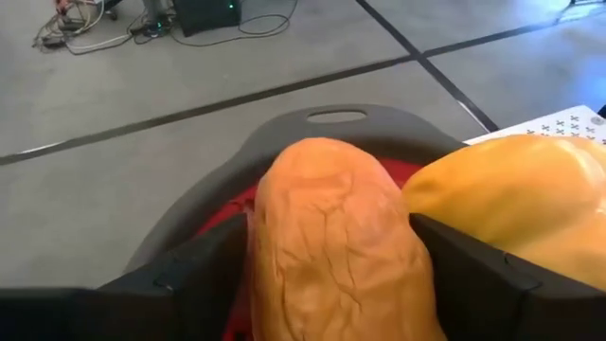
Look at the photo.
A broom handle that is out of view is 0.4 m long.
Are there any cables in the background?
Yes, there are cables near the top of the photo.
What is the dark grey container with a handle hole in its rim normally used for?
It is normally used for holding or carrying things.
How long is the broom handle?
The broom handle is 0.4 m long.
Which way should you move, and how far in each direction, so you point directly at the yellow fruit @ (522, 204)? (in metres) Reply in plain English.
The sideways and vertical offset from the gripper's axis to the yellow fruit @ (522, 204) is 0.051 m to the right and 0.018 m up.
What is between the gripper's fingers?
A rounded orange object with a creased surface is between the fingers.
